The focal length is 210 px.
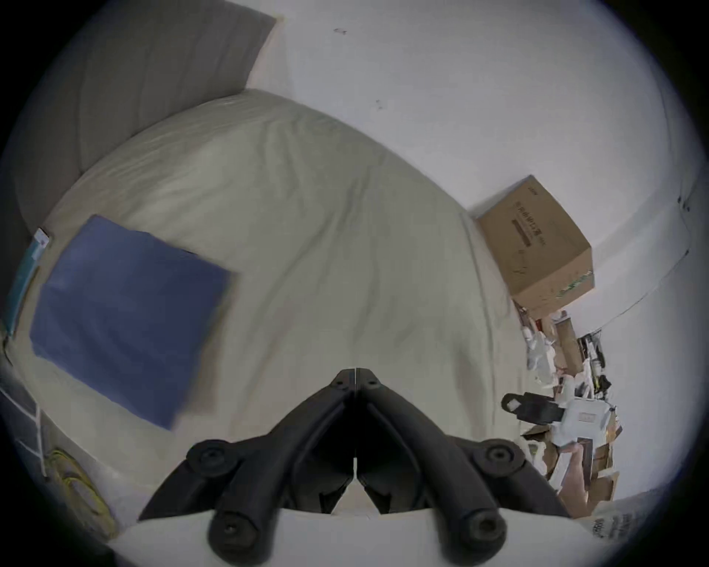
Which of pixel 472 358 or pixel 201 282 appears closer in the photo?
pixel 201 282

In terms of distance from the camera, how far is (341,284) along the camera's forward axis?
0.320 metres

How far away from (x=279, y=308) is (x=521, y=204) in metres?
1.376

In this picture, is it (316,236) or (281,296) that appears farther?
(316,236)

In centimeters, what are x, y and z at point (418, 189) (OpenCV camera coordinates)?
(26.8, -40.4, 80.7)

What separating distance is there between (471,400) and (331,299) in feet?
1.174

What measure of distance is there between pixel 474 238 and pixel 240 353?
1102 mm

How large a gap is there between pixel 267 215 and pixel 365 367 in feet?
0.895

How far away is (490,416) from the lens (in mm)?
361

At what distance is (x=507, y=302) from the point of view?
807mm

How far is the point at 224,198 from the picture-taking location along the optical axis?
274mm

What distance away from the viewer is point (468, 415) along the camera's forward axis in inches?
12.85

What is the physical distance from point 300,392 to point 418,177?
3.409 ft

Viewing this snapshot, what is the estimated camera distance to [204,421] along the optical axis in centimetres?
13.9

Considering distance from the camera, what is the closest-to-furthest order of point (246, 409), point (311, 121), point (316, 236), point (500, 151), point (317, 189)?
point (246, 409) → point (316, 236) → point (317, 189) → point (311, 121) → point (500, 151)

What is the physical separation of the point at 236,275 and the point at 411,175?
90.3cm

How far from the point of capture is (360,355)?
27.6cm

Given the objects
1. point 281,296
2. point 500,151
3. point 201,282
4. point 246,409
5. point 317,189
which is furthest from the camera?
point 500,151

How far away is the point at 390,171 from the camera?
0.733m

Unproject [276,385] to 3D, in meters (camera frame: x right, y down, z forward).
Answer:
(-0.085, 0.109, 0.199)

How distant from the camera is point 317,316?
271mm

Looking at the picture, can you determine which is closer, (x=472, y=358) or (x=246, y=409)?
(x=246, y=409)

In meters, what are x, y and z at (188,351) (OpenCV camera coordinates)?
(-0.169, 0.068, 0.163)
